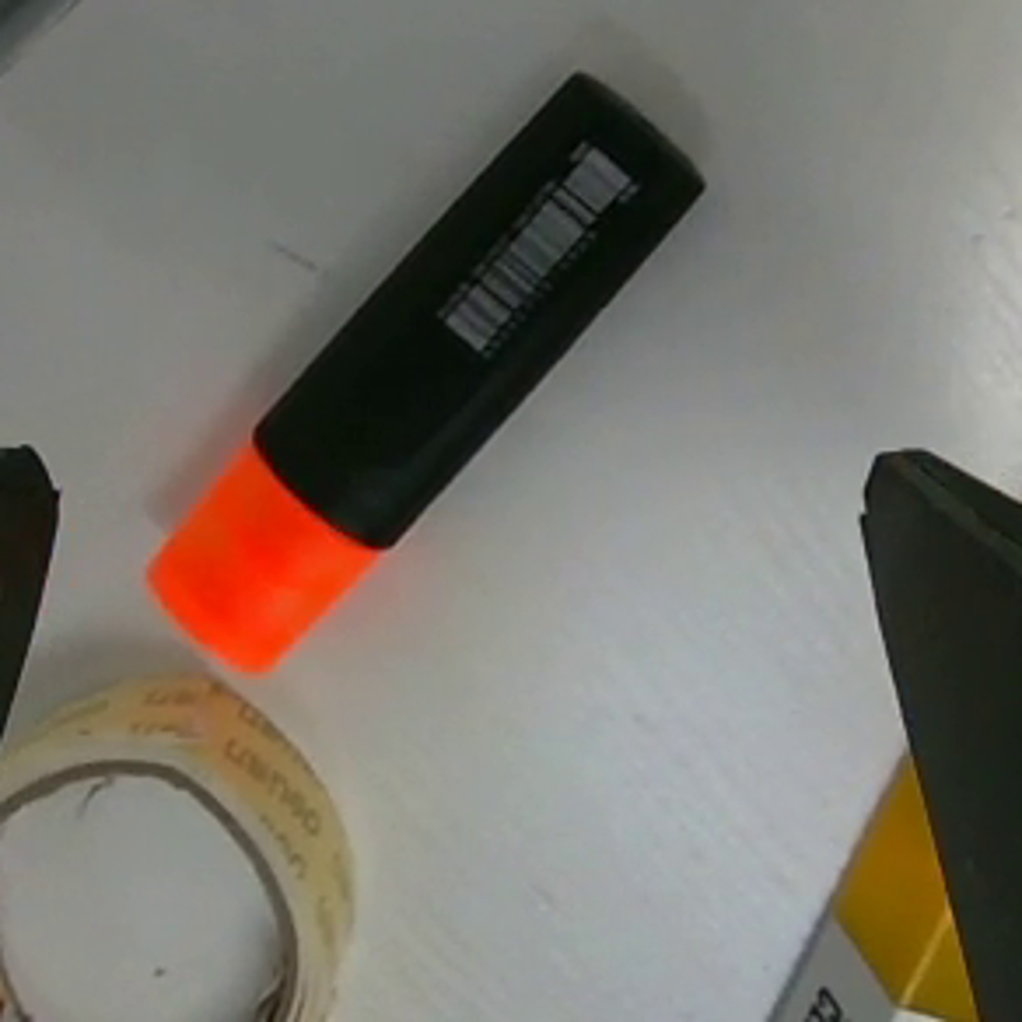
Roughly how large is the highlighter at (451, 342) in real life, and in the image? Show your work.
Real size ~ 10.6 cm
Opposite edges: (189, 638), (649, 119)
Apparent size = sqrt((649 - 189)**2 + (638 - 119)**2) = 694 px
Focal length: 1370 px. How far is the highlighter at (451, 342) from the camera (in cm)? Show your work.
Distance = focal length * real size / apparent size = 1370 * 10.6 / 694 = 20.9 cm
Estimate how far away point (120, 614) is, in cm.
23.2
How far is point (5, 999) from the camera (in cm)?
25.9
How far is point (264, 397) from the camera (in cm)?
21.5
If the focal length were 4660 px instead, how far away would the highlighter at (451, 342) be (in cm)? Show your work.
Distance = focal length * real size / apparent size = 4660 * 10.6 / 694 = 71.2 cm
